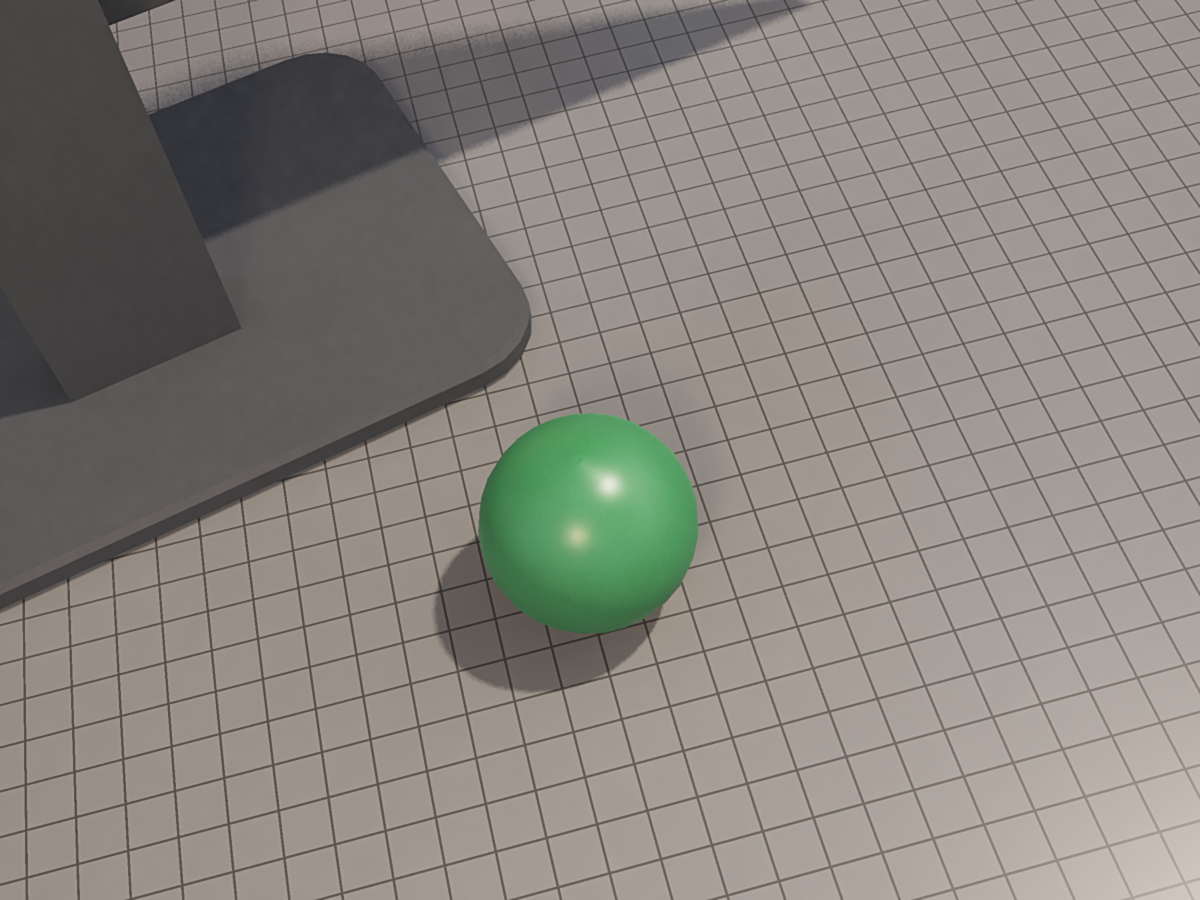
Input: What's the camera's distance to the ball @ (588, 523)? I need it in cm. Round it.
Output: 36 cm
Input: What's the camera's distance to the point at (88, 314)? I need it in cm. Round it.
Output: 43 cm
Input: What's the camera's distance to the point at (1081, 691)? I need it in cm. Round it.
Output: 37 cm
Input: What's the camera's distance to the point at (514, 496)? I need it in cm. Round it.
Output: 36 cm
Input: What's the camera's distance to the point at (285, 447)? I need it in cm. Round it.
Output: 43 cm
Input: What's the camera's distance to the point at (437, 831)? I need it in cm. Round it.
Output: 37 cm
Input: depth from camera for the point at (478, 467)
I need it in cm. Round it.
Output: 43 cm
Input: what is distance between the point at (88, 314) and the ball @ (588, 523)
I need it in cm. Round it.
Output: 17 cm
